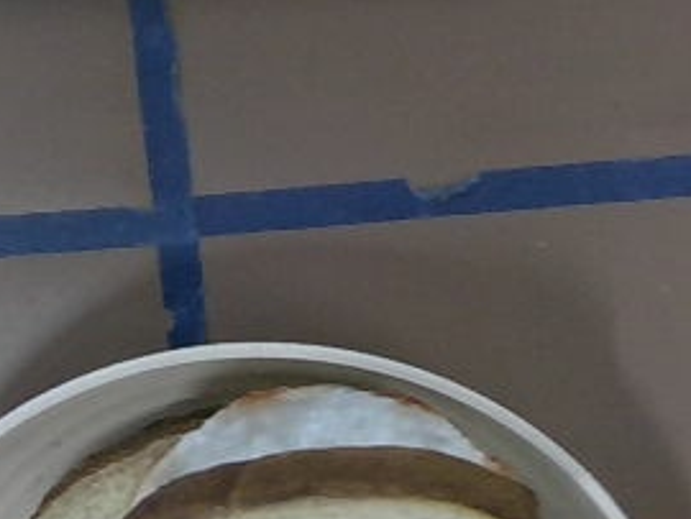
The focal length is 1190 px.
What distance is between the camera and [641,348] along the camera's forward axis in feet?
0.936

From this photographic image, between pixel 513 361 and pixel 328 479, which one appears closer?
pixel 328 479

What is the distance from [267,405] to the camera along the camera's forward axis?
267 millimetres

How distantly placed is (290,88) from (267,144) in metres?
0.014

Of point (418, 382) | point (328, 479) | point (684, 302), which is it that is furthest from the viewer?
point (684, 302)

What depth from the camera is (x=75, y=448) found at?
0.920 feet

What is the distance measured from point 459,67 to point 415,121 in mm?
16

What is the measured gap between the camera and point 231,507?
0.238m

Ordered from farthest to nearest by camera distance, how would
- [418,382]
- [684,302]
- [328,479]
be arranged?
[684,302] → [418,382] → [328,479]

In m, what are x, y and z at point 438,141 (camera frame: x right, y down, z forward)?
(0.021, -0.027, 0.272)

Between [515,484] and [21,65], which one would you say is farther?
[21,65]

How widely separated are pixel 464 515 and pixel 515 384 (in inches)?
2.31

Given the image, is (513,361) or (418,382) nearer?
(418,382)

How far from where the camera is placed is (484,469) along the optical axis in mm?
245

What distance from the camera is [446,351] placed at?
0.939 ft

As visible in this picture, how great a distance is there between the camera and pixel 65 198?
27.7 centimetres

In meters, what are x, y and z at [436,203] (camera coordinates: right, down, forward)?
(0.021, -0.013, 0.276)

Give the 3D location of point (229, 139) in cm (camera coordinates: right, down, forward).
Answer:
(-2.7, -2.8, 27.3)

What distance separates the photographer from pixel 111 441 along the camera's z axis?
0.281 m

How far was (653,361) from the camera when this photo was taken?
0.286 m

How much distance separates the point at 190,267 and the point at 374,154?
5.1 cm

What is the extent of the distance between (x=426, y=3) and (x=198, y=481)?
0.377 ft

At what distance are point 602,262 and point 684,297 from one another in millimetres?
21
